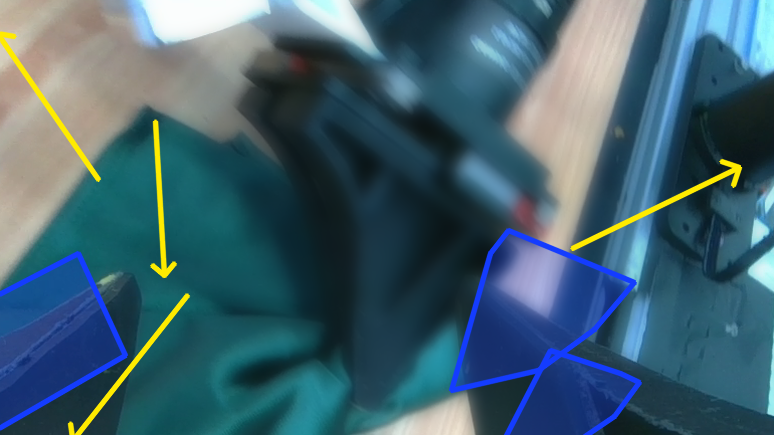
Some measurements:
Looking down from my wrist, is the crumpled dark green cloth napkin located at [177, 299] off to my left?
Yes
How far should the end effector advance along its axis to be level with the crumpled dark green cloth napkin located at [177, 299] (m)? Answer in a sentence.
The crumpled dark green cloth napkin located at [177, 299] is 0.057 m ahead.
